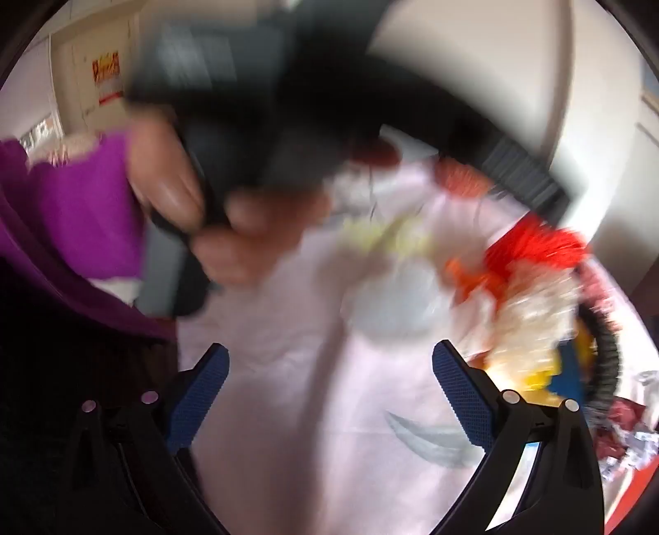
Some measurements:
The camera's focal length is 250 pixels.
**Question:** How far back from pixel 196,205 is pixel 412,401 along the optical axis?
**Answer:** Pixel 412,401 is farther by 7.5 cm.

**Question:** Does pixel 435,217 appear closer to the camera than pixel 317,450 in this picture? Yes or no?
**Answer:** No

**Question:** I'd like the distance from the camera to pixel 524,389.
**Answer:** 11.5 cm.

